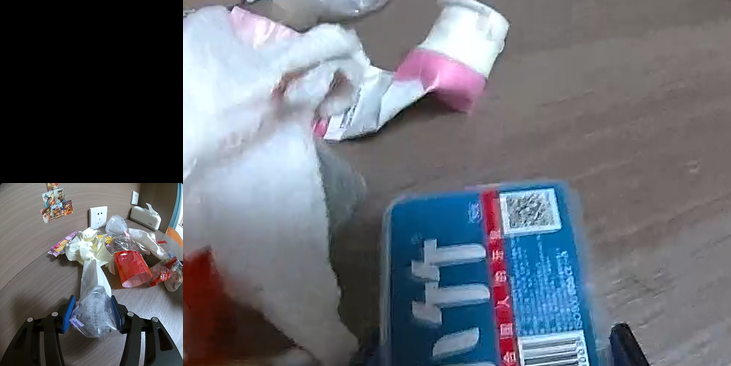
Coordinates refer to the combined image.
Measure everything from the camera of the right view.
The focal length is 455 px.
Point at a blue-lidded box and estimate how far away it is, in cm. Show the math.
Pixel: (493, 334)
Edge pixels: (379, 360), (608, 333)
Span in pixels = sqrt((608 - 379)^2 + (360 - 333)^2) = 231 px
Real span: about 5.4 cm
Depth = focal length * real span / span in pixels = 455 * 5.4 / 231 = 10.6 cm
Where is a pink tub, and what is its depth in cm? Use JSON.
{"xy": [460, 49], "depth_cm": 15.3}
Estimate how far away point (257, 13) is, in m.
0.246
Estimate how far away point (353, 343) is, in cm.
11.8
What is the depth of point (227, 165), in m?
0.108
